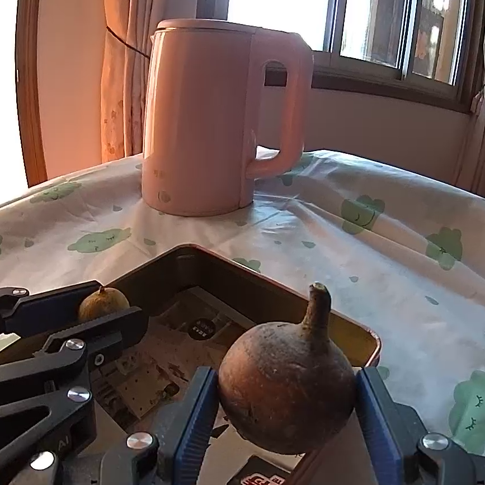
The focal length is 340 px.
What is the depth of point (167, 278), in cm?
23.0
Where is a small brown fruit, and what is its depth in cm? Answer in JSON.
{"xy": [285, 378], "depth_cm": 9.9}
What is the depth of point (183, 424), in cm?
8.4
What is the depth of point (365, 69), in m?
1.304
